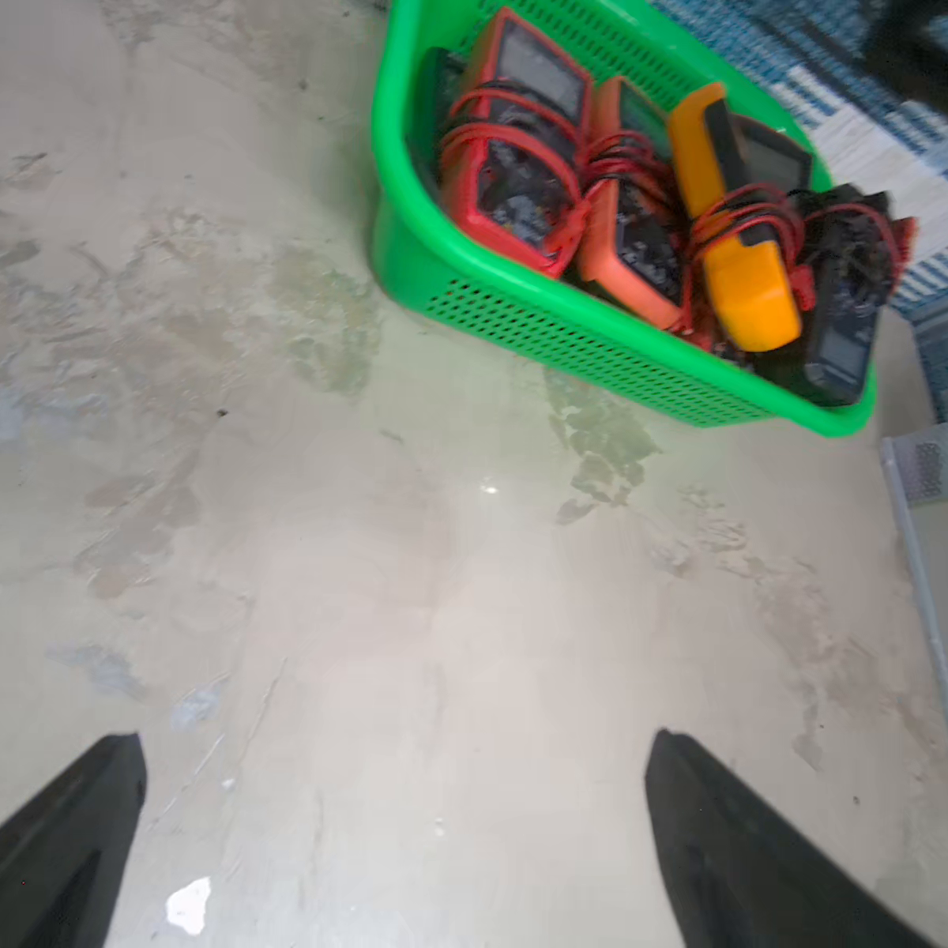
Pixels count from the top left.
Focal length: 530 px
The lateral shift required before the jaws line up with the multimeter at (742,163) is 0.181 m to the right.
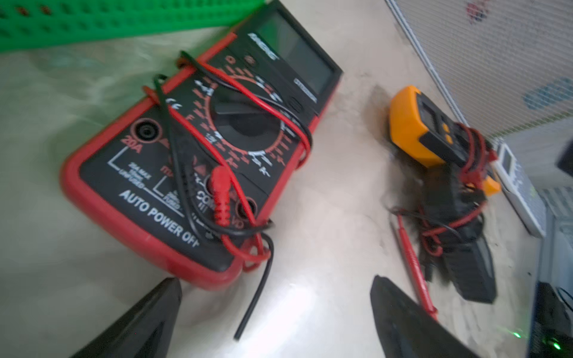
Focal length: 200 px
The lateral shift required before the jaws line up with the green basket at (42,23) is 0.114 m to the left.
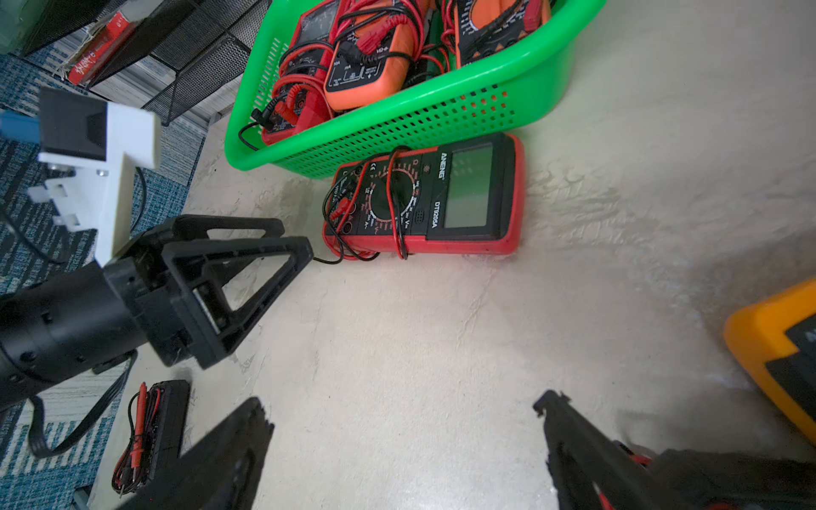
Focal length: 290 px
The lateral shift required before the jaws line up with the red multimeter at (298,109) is 0.108 m to the left.
